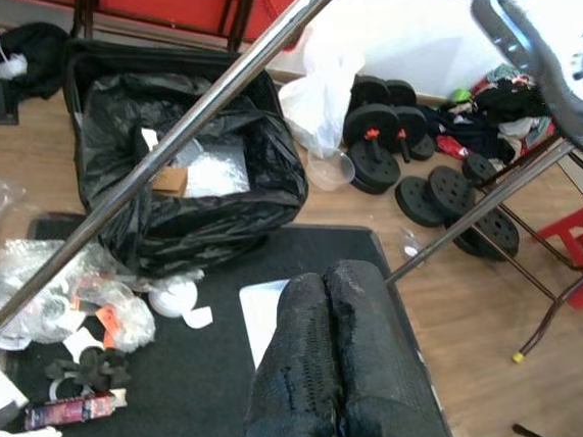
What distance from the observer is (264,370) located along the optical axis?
0.073 meters

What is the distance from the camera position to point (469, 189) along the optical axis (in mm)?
1408

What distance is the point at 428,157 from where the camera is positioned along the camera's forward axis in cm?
149.6

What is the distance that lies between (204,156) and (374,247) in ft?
1.729

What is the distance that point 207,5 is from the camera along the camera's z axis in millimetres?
1032

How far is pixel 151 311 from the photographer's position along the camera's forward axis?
31.51 inches

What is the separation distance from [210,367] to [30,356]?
298 millimetres

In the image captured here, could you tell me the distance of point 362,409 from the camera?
6.6 cm

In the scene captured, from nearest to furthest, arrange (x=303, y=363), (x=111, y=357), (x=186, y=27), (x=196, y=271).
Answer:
(x=303, y=363), (x=111, y=357), (x=196, y=271), (x=186, y=27)

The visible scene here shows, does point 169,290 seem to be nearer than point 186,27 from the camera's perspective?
Yes

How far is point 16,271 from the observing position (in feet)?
2.383

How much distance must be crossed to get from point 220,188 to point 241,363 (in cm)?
36.5

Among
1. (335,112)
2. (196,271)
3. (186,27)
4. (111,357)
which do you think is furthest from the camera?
(335,112)

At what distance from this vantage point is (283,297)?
0.307 ft

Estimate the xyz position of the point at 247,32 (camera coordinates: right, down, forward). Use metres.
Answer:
(-0.117, -0.513, 1.125)

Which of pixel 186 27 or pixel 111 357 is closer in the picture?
pixel 111 357

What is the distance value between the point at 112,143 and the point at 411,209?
872mm

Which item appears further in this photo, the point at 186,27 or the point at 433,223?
the point at 433,223

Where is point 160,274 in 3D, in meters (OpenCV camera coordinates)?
(-0.243, 0.103, 0.784)

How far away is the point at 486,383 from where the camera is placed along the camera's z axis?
3.449 feet

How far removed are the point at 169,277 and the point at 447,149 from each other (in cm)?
119.7

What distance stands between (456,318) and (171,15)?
109.9 centimetres

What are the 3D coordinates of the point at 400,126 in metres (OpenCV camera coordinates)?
(0.360, -0.303, 1.323)
